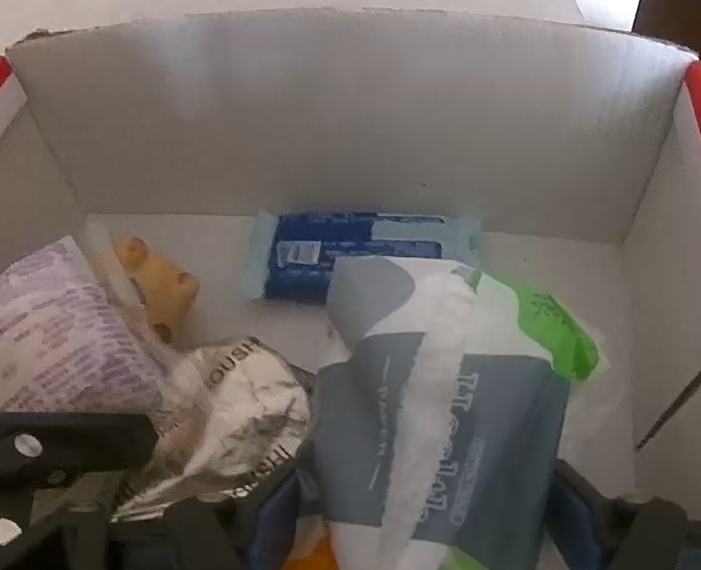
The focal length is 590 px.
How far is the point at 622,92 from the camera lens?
19.0cm

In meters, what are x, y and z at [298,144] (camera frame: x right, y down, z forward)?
(-0.022, -0.058, 0.241)

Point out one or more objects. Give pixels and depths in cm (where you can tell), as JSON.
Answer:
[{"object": "yellow toy", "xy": [157, 285], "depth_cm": 21.5}, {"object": "tissue pack", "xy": [443, 402], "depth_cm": 10.9}, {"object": "blue wipes pack", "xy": [354, 245]}, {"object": "crumpled foil bag", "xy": [234, 418], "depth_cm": 17.4}]

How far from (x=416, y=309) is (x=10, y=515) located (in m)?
0.097

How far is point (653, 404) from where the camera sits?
18.7cm

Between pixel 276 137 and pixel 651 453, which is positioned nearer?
pixel 651 453

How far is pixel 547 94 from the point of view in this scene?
200 millimetres

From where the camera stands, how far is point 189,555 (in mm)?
73

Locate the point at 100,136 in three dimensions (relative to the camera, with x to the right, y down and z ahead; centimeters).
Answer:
(-11.5, -6.8, 25.0)

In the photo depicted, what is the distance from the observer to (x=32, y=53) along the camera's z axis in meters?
0.214

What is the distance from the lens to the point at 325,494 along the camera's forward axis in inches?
4.31

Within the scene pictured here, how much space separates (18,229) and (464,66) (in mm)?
201

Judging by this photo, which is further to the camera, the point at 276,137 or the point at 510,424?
the point at 276,137

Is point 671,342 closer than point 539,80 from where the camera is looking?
Yes

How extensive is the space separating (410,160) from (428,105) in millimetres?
29

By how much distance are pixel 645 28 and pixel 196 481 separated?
204.0 cm

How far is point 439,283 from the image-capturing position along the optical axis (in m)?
0.129

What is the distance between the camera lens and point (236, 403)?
0.177 metres
